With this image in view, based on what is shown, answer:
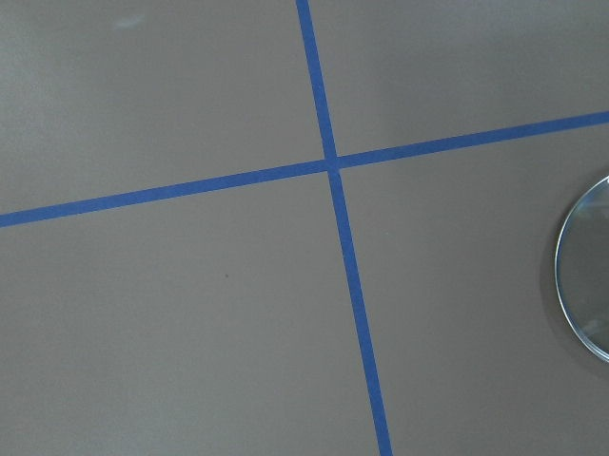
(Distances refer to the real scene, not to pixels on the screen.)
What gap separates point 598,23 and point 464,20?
0.118 meters

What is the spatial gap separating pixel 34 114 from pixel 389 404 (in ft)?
1.226

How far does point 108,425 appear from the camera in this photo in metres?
0.352

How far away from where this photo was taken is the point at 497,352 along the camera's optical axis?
367 mm

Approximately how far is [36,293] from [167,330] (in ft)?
0.357

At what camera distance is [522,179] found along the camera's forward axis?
14.65 inches

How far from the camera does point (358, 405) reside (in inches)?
14.20

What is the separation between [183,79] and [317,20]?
0.122 metres

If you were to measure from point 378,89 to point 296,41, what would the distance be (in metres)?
0.079

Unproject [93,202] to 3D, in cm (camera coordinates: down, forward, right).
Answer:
(-2.2, 35.7, -17.1)

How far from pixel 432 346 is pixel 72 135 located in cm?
34.1

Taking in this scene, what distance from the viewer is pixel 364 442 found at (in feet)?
1.180

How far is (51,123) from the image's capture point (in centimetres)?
35.8

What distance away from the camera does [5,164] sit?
14.00 inches

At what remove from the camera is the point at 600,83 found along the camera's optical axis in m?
0.377

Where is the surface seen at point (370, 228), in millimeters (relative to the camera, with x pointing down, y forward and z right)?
(-1, 366, 55)

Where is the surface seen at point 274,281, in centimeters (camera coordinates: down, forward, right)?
(4.2, 36.1, -2.5)

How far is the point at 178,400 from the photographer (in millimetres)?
355
